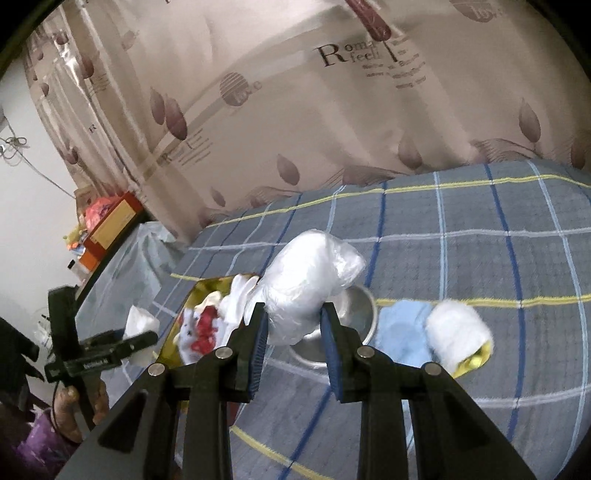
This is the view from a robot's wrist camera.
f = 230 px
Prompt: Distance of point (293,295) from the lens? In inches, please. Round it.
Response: 5 in.

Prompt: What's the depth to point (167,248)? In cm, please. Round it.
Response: About 99 cm.

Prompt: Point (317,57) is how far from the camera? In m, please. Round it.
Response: I'd say 0.28 m.

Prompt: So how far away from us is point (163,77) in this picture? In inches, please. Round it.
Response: Around 16 in.

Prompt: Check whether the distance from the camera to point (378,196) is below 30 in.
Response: Yes

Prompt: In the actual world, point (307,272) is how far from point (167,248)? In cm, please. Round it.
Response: approx 107 cm

